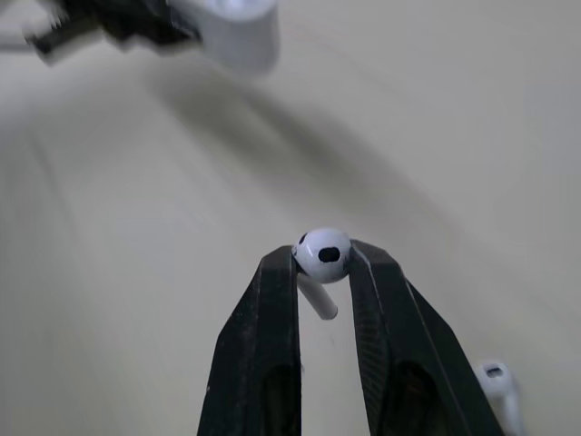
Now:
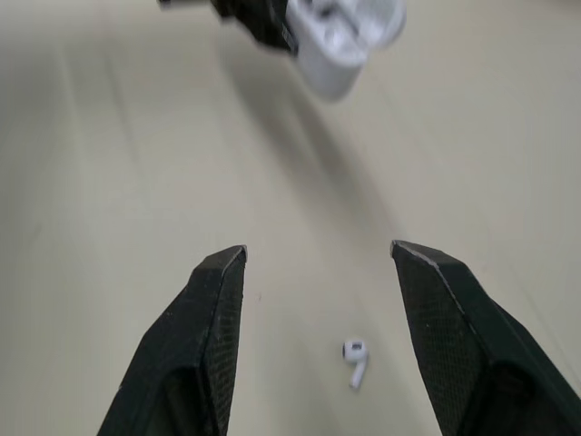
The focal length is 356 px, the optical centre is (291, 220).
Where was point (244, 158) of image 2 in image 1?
[257, 167]
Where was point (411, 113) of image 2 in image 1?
[438, 47]
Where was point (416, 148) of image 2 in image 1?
[460, 83]
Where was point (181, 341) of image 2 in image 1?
on the gripper
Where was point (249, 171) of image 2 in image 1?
[267, 179]
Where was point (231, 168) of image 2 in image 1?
[246, 183]
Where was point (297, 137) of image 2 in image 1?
[311, 123]
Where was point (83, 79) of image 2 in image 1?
[68, 146]
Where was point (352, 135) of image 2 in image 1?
[376, 97]
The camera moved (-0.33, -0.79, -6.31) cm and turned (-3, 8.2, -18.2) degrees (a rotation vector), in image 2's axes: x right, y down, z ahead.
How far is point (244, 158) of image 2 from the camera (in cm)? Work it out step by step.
Match in image 1: (257, 167)
Lens distortion: small
Without the rotation = (257, 167) rotated by (3, -8.2, 18.2) degrees = (227, 130)
Disparity in y = 130 - 158 = -28 px
Pixels from centre = 130 - 220 = -90 px
Depth = (focal length * move down - pixels from centre * move ahead) / disparity = (356 * (-0.79) - (-90) * (-6.31)) / (-28) = (-281.24 - 567.9) / (-28) = -849.14 / (-28) = 30.3 cm
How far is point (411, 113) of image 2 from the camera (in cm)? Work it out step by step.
Match in image 1: (438, 47)
Lens distortion: small
Without the rotation = (438, 47) rotated by (3, -8.2, 18.2) degrees = (432, 80)
Disparity in y = 80 - 113 = -33 px
Pixels from centre = 80 - 220 = -140 px
Depth = (focal length * move down - pixels from centre * move ahead) / disparity = (356 * (-0.79) - (-140) * (-6.31)) / (-33) = (-281.24 - 883.4) / (-33) = -1164.64 / (-33) = 35.3 cm
